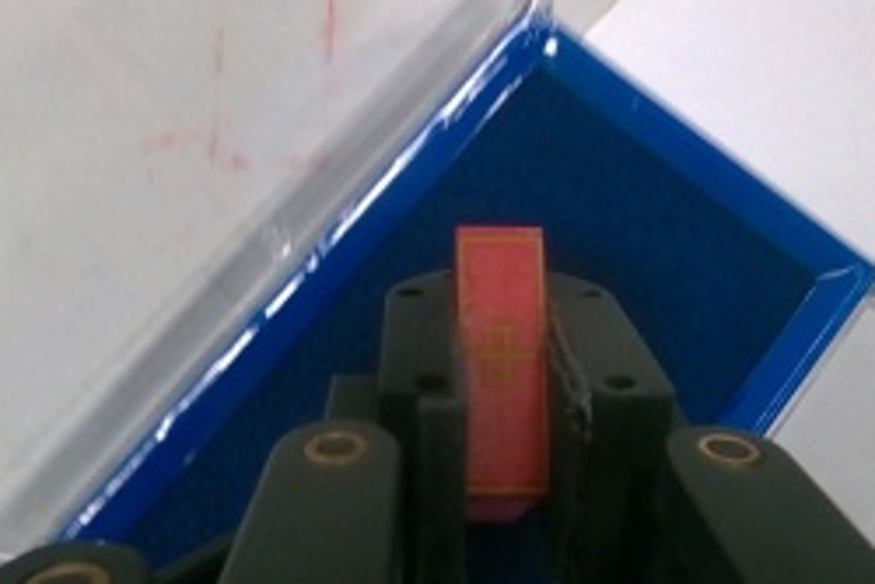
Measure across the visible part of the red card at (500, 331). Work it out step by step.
True size ≈ 4.1 cm
Edge pixels: (500, 225), (500, 519)
Size in pixels = 519 − 225 = 294 px
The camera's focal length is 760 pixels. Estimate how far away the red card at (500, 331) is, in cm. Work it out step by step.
Distance from the camera = focal length × true size ÷ size in pixels = 760 × 4.1 ÷ 294 = 10.6 cm
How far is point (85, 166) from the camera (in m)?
0.149
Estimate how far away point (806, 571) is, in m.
0.063
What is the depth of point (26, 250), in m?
0.146
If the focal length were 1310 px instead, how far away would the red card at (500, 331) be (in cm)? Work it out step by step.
Distance from the camera = focal length × true size ÷ size in pixels = 1310 × 4.1 ÷ 294 = 18.3 cm
